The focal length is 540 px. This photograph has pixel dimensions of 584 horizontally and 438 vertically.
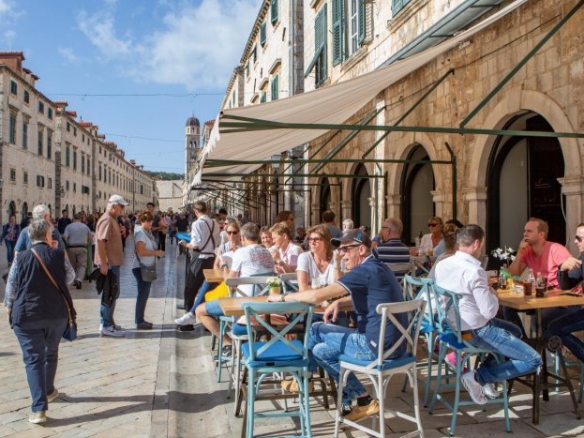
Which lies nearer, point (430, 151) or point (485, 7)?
point (485, 7)

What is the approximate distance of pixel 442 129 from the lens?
5623 millimetres

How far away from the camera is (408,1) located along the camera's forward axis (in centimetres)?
858

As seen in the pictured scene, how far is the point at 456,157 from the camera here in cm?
767

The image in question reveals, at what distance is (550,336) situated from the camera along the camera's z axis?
14.5ft

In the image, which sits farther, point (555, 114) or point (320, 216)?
point (320, 216)

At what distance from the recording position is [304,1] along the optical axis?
15.8 meters

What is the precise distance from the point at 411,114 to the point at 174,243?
2075cm

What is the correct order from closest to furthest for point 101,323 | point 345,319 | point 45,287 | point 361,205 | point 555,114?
point 45,287
point 345,319
point 555,114
point 101,323
point 361,205

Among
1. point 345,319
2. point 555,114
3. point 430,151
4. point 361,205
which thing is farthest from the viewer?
point 361,205

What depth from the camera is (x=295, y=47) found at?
17333mm

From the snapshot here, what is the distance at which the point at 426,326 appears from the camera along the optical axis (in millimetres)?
4531

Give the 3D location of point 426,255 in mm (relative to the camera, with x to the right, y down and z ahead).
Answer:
(1895, 512, 7709)

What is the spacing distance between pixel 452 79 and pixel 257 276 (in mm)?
4511

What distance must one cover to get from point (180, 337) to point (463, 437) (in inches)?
154

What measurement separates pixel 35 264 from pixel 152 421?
141 centimetres

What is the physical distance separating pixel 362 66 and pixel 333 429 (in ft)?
28.3

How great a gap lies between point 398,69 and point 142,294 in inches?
169

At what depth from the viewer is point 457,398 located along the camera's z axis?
3.76 m

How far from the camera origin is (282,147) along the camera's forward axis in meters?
10.3

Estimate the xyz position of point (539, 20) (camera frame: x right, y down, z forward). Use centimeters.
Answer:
(265, -213, 586)

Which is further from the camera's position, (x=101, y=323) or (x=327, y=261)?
(x=101, y=323)

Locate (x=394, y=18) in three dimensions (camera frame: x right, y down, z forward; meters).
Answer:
(1.73, -3.41, 9.22)
